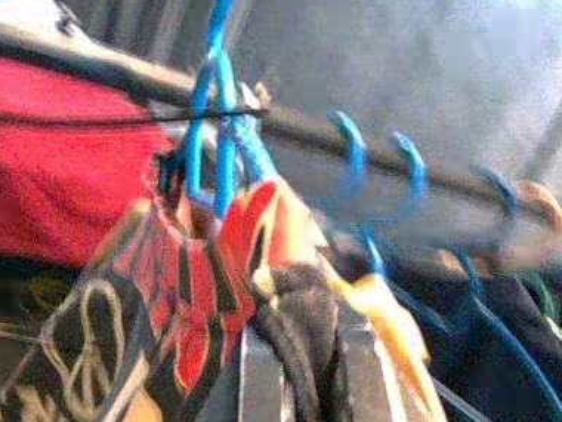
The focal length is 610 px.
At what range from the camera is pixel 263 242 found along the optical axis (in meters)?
0.10

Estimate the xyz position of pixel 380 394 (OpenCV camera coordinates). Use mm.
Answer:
(13, 23, 76)

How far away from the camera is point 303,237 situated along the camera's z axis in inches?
4.05

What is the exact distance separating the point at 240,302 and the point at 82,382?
160 millimetres

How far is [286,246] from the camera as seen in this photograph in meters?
0.10

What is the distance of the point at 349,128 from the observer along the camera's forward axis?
0.38m

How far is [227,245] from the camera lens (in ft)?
0.38

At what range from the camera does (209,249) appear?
12.3 centimetres

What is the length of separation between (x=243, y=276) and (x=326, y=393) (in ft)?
0.10

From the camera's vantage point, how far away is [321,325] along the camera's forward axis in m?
0.09

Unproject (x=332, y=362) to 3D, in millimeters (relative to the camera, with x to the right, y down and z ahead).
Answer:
(7, 21, 82)

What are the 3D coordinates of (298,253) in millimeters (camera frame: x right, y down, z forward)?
(3, 7, 99)

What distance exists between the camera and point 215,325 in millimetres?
117

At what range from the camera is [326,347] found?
84 millimetres
